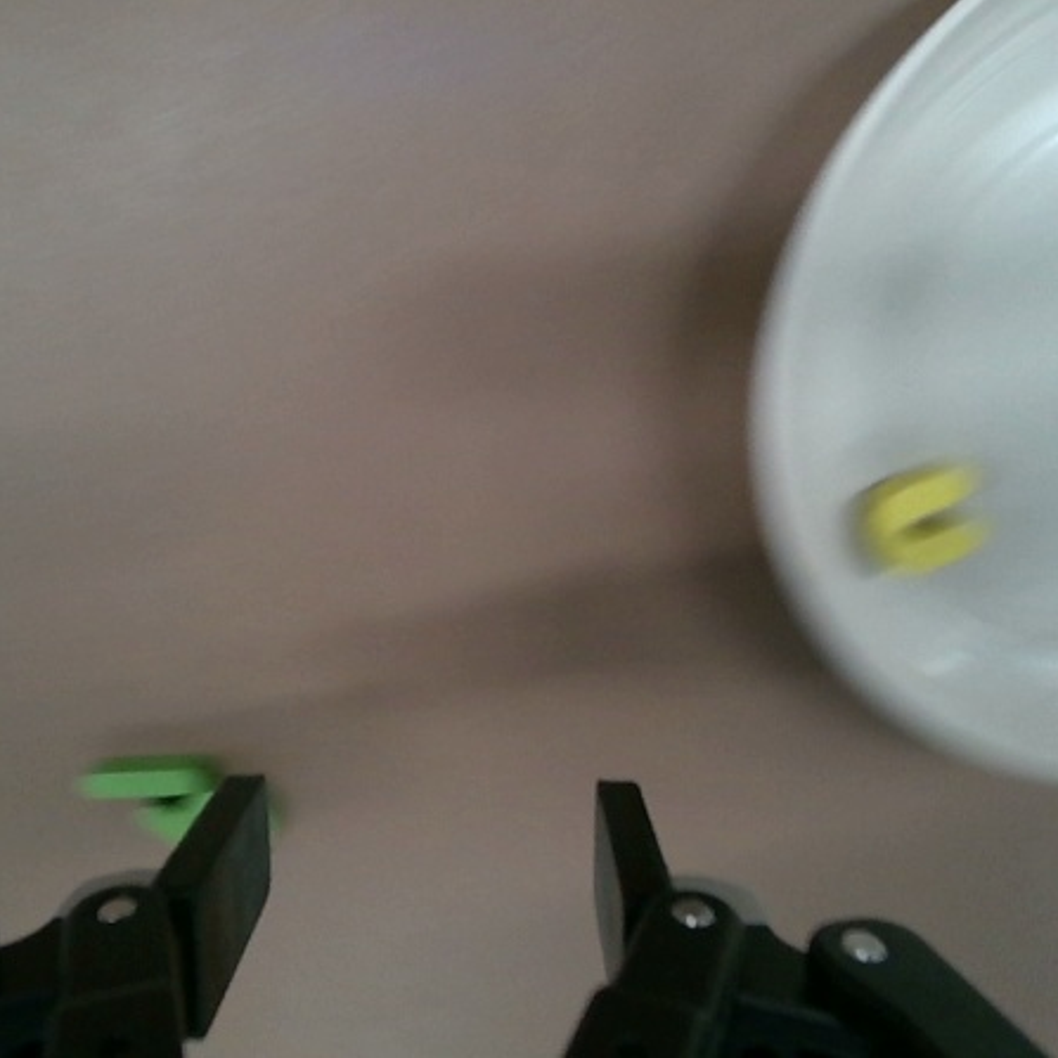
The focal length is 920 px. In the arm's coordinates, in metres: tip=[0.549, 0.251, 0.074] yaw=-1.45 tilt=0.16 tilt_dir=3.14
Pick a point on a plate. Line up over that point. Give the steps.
Plate: pixel (1014, 559)
Where the gripper would land: (457, 637)
Gap right in the image ≈ 0.140 m
Gap up in the image ≈ 0.022 m
Image right, in the arm's axes = (cos(yaw), sin(yaw)) = (cos(-1.45), sin(-1.45)) = (0.121, -0.993)
Image up, in the arm's axes = (-sin(yaw), cos(yaw)) = (0.993, 0.121)
Move = gap right × image right + gap up × image up = 0.140 × (0.121, -0.993) + 0.022 × (0.993, 0.121) = (0.039, -0.136) m
New position = tip + move = (0.549, 0.251) + (0.039, -0.136) = (0.588, 0.115) m
Distance to move = √(0.039² + (-0.136)²) = 0.141 m
Lined up before moving (within 0.02 m)? 0.141 ≥ 0.02, so no
